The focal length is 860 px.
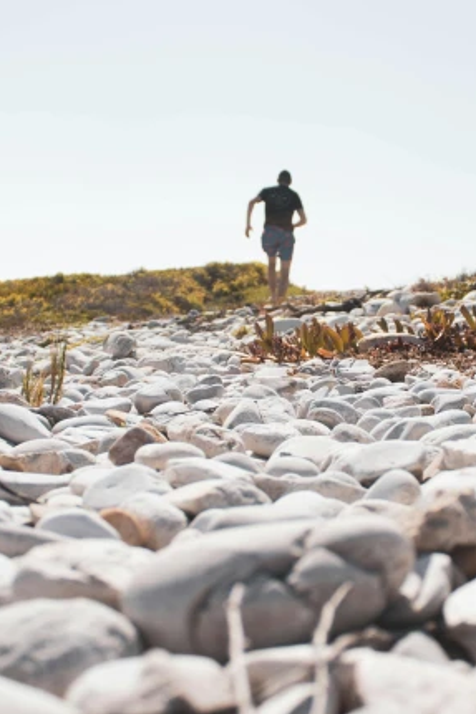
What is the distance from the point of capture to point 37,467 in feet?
9.81

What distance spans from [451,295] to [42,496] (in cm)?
822

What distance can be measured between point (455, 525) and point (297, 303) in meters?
10.1

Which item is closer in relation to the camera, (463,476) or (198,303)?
(463,476)

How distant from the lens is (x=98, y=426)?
3925mm

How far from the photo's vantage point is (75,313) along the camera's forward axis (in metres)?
14.9

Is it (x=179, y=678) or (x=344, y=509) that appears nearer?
(x=179, y=678)

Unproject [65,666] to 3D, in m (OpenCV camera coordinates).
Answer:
(-0.25, 0.46, 1.29)

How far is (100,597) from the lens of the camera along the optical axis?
1.57 metres

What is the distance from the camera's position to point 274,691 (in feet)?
4.07

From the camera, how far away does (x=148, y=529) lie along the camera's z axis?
207 cm

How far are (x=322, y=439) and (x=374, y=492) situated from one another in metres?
0.87

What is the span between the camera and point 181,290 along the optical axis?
17199mm

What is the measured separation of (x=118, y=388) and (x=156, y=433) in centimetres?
253

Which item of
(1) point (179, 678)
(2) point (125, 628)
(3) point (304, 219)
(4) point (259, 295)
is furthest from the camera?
(4) point (259, 295)

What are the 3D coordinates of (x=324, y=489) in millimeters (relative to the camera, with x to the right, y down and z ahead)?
(248, 381, 2454)

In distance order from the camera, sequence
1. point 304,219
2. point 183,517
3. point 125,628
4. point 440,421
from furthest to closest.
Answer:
1. point 304,219
2. point 440,421
3. point 183,517
4. point 125,628

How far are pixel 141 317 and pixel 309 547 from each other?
13.4 metres

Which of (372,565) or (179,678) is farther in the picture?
(372,565)

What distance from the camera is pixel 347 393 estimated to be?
489cm

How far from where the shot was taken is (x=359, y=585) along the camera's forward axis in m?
1.44

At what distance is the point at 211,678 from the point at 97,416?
298 centimetres

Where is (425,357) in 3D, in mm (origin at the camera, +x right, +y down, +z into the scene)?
(1368, 1, 6198)
